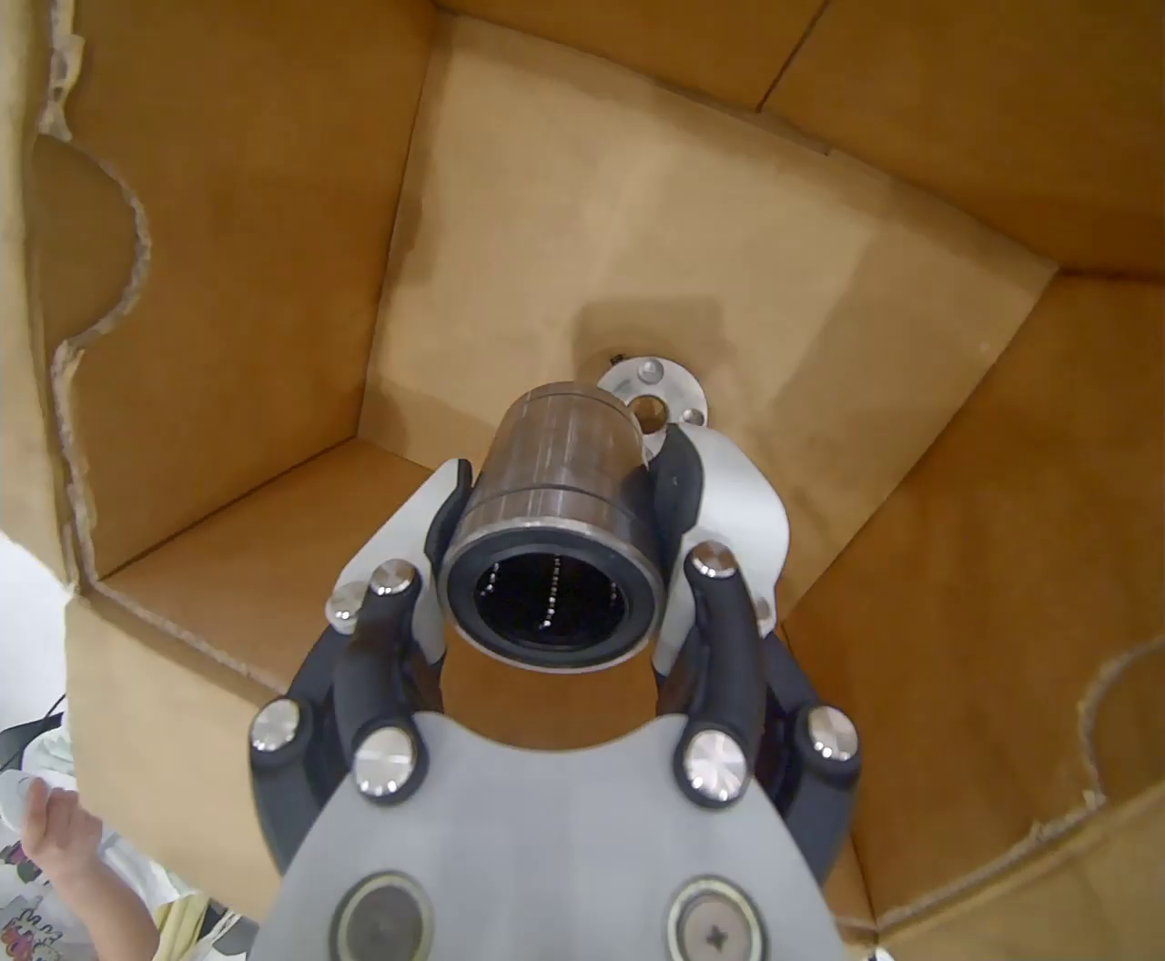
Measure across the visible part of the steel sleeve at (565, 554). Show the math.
Actual span ≈ 7.8 cm
Opposite edges: (520, 666), (625, 406)
Apparent span = √((625 - 520)² + (666 - 406)²) = 280 px
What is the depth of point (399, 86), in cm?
17.2
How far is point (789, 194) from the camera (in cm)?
17.6
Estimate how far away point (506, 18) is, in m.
0.160
